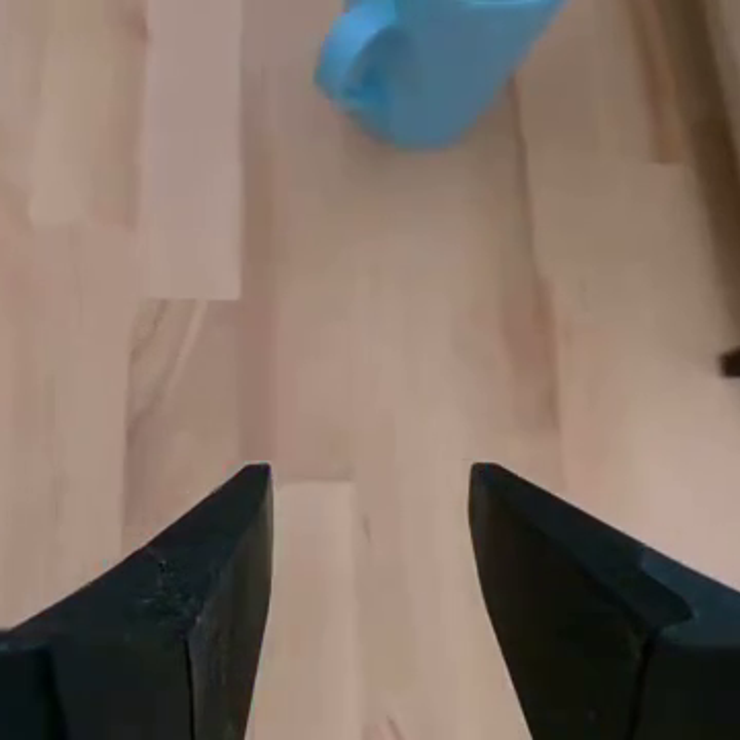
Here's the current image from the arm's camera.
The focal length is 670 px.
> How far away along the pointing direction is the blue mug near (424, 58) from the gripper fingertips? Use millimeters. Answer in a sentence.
To be level with the blue mug near (424, 58), the gripper must still advance 192 millimeters.
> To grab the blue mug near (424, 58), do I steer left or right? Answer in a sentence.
To grasp the blue mug near (424, 58), the jaws have to slide right.
